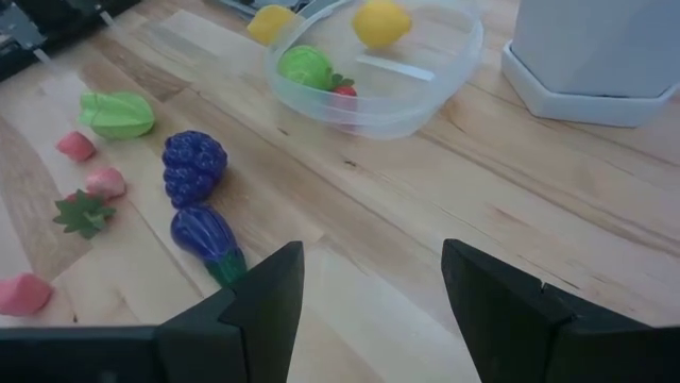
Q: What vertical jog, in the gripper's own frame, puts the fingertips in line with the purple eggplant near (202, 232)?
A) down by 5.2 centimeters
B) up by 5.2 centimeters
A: A
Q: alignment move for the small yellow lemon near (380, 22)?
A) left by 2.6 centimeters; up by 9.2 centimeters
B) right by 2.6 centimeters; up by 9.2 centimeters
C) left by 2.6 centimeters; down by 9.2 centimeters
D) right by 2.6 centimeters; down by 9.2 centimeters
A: B
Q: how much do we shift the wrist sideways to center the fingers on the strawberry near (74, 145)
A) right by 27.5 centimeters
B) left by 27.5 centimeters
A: B
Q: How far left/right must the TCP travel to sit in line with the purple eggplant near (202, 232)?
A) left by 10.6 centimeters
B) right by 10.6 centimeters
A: A
